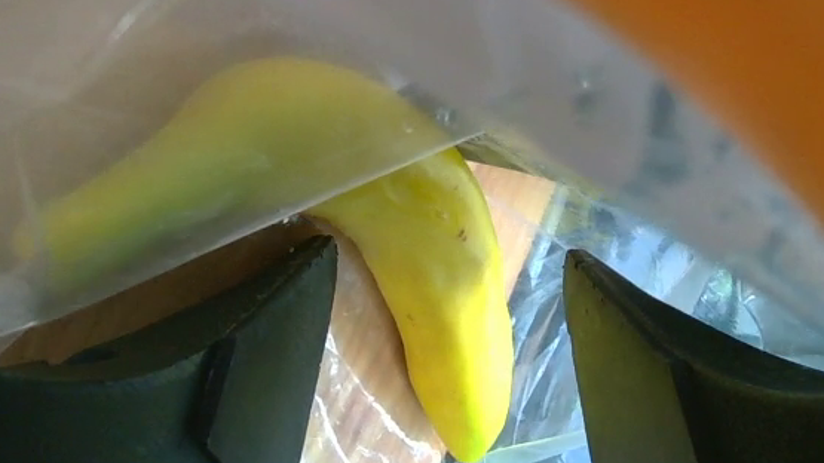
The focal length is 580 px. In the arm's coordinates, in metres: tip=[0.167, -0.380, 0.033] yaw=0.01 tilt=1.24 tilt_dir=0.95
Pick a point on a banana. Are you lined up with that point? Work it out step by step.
Banana: at (270, 135)
Spot straight below the gripper: (439, 253)
Offset right in the picture ~ -0.046 m
Offset up in the picture ~ 0.027 m
Picture right, in the arm's axes = (cos(yaw), sin(yaw)) = (cos(0.01), sin(0.01)) = (1.000, 0.010)
Picture up, in the arm's axes = (-sin(yaw), cos(yaw)) = (-0.010, 1.000)
Move = offset right * picture right + offset up * picture up = -0.046 * (1.000, 0.010) + 0.027 * (-0.010, 1.000) = (-0.046, 0.027) m
Goal = tip + move = (0.167, -0.380) + (-0.046, 0.027) = (0.121, -0.353) m
Length of the move = sqrt((-0.046)**2 + 0.027**2) = 0.053 m
Lined up (within 0.02 m)? 0.053 >= 0.02, so no
